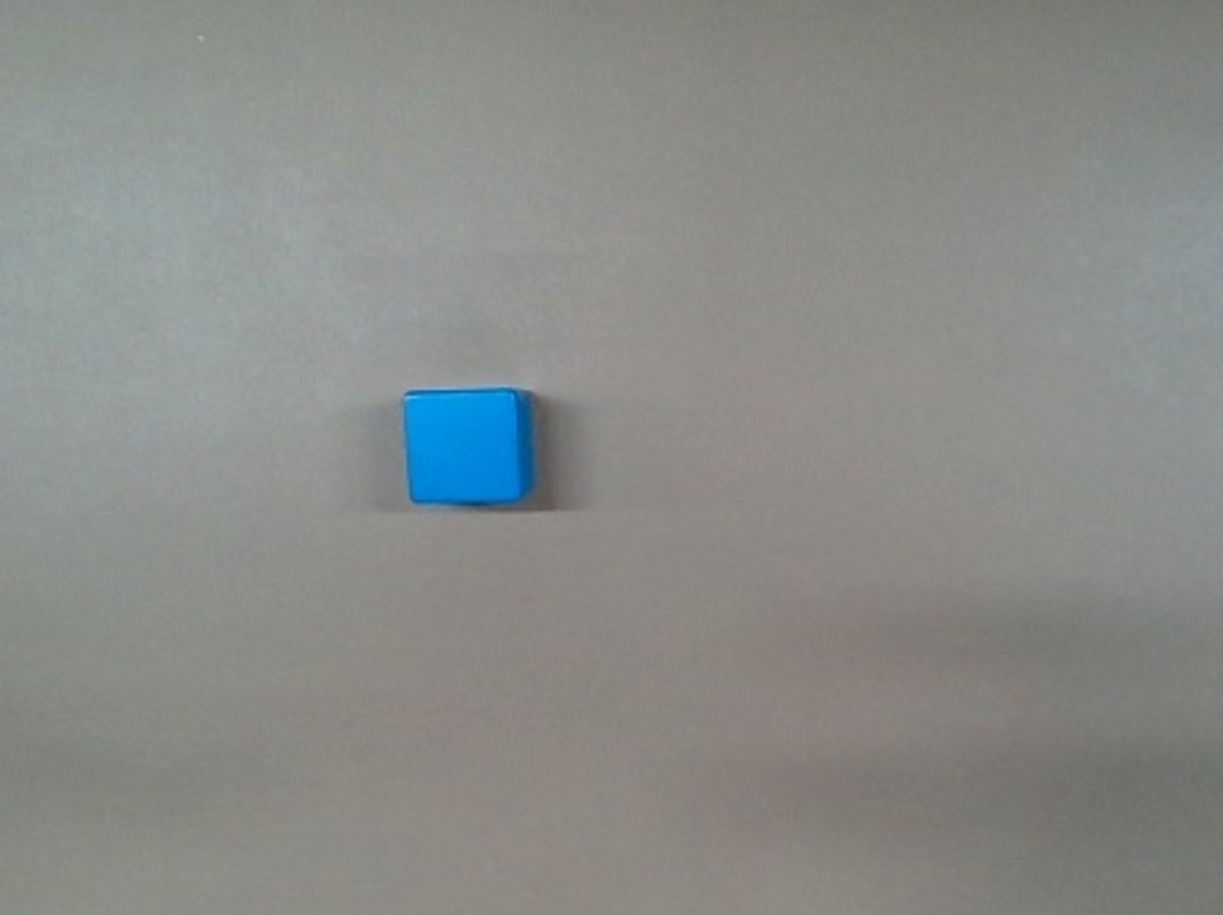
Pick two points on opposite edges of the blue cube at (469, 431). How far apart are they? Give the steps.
Real size ≈ 5.1 cm
Edge pixels: (468, 388), (472, 506)
Apparent size = √((472 − 468)² + (506 − 388)²) = 118 px
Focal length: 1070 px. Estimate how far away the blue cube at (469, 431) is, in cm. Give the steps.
Depth = focal length × real size ÷ apparent size = 1070 × 5.1 ÷ 118 = 46.2 cm
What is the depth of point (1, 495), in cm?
52.4
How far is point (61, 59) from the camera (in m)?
0.482
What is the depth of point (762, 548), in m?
0.521
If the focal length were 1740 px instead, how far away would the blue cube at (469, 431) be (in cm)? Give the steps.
Depth = focal length × real size ÷ apparent size = 1740 × 5.1 ÷ 118 = 75.2 cm
